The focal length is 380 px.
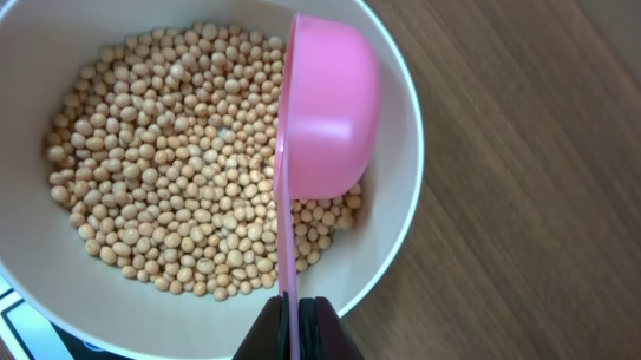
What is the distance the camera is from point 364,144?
0.427 feet

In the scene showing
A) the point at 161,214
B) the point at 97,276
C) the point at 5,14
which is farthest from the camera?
the point at 161,214

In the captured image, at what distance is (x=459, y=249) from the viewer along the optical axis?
0.273m

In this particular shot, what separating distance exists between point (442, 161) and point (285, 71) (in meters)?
0.151

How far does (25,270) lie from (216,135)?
0.101 metres

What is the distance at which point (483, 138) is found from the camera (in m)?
0.295

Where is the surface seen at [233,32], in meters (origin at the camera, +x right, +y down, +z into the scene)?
(-0.046, -0.077, 0.195)

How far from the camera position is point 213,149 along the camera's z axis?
0.190 m

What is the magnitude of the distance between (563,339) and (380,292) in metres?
0.144

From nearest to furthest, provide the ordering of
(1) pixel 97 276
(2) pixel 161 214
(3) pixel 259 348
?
(3) pixel 259 348 < (1) pixel 97 276 < (2) pixel 161 214

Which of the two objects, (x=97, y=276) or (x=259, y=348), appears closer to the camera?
(x=259, y=348)

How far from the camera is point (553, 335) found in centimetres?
28.1

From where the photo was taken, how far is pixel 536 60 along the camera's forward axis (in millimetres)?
324

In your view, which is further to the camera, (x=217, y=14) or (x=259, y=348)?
(x=217, y=14)

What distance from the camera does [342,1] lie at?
0.167 m

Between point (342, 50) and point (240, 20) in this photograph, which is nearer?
point (342, 50)

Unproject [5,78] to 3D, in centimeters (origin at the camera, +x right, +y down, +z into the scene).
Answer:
(-11.5, -3.7, 13.1)

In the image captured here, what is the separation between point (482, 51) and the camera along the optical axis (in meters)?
0.310

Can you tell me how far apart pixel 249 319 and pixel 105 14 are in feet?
0.476

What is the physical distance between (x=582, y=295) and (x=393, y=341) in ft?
0.509

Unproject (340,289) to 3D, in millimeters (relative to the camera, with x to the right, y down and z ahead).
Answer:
(8, 44, 156)

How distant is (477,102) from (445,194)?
0.263ft

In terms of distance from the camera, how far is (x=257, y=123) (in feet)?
0.636
